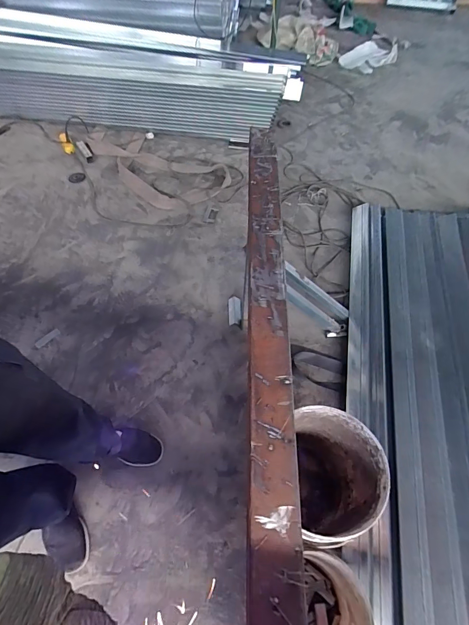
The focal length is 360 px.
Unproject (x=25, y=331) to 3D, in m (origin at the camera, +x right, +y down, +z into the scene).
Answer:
(-0.824, 0.075, 1.423)

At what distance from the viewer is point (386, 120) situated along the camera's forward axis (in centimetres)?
194.1

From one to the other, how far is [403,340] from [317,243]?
58.8cm

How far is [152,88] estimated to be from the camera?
193.3 centimetres

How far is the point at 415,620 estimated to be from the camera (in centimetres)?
94.8

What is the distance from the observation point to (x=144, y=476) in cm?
117.0

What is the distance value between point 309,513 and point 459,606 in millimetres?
426

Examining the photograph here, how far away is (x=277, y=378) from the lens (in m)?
0.671

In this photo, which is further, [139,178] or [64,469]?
[139,178]

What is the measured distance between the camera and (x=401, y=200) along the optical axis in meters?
1.813

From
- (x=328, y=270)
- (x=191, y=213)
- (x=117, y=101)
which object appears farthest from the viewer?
(x=117, y=101)

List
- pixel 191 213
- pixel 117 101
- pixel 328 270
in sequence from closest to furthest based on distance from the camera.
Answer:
pixel 328 270, pixel 191 213, pixel 117 101

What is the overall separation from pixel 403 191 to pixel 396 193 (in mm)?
34

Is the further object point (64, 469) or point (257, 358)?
point (64, 469)

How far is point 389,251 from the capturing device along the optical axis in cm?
158.1

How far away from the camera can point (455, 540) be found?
3.390 feet

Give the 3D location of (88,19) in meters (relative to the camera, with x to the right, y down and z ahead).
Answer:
(-0.596, -1.196, 1.471)

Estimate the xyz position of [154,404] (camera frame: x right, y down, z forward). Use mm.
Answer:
(-287, 330, 1299)

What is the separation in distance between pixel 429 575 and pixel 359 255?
45.38 inches

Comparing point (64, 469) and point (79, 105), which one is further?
point (79, 105)

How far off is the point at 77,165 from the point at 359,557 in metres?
2.142

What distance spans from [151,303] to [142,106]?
4.014 feet

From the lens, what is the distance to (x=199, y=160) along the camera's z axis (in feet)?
6.457
